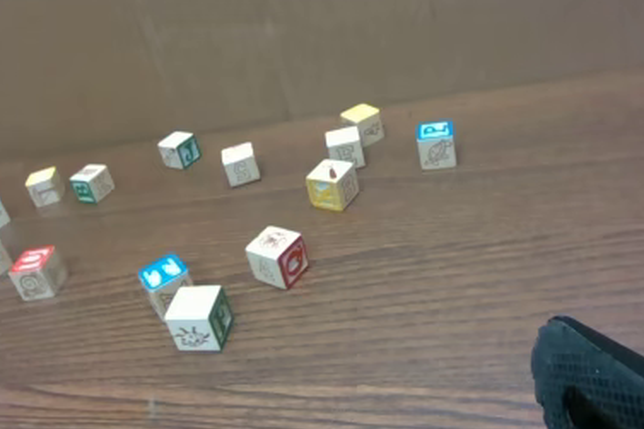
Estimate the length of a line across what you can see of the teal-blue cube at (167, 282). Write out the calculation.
Real size ≈ 3.2 cm
Edge pixels: (147, 297), (187, 270)
Size in pixels = √((187 − 147)² + (297 − 270)²) = 48 px
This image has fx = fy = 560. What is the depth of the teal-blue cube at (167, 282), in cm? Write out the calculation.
Depth = focal length × real size / size in pixels = 560 × 3.2 / 48 = 37.3 cm
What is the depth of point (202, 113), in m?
0.691
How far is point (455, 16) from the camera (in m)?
0.567
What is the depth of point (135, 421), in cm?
32.1
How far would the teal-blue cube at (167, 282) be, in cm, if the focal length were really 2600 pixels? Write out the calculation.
Depth = focal length × real size / size in pixels = 2600 × 3.2 / 48 = 173.3 cm
